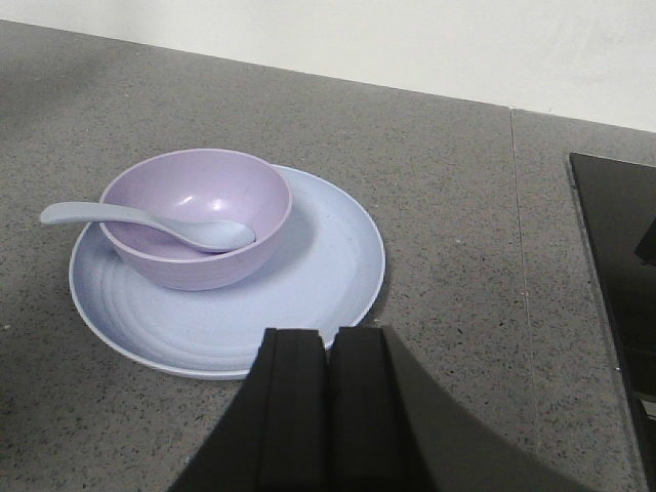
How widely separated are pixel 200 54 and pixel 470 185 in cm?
42.6

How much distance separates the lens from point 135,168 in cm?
37.7

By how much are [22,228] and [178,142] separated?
0.173 m

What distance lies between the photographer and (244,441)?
2.96 inches

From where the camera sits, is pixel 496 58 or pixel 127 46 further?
pixel 127 46

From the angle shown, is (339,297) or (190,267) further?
(339,297)

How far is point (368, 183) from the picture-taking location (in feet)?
1.608

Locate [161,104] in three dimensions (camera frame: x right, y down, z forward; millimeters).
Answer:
(-190, -147, 588)

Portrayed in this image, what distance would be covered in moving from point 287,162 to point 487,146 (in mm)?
225

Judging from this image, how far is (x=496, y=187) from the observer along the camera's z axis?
50.2cm

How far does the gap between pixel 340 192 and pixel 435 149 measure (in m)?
0.174

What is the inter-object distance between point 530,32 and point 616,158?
17.3cm

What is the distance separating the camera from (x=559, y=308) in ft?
1.255

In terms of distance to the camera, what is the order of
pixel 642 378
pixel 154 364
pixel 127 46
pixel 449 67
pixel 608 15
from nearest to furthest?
1. pixel 154 364
2. pixel 642 378
3. pixel 608 15
4. pixel 449 67
5. pixel 127 46

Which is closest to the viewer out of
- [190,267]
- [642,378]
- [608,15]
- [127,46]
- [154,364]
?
[154,364]

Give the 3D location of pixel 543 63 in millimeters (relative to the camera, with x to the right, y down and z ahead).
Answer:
(257, -200, 607)

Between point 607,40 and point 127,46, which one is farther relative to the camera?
point 127,46

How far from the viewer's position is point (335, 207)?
42.4 cm

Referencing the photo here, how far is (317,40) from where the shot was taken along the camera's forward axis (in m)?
0.659

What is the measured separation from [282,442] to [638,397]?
1.074 ft

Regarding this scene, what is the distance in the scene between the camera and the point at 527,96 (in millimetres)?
635

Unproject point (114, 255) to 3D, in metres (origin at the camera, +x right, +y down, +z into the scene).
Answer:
(-0.154, 0.018, 0.372)

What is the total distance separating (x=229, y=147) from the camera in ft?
1.730
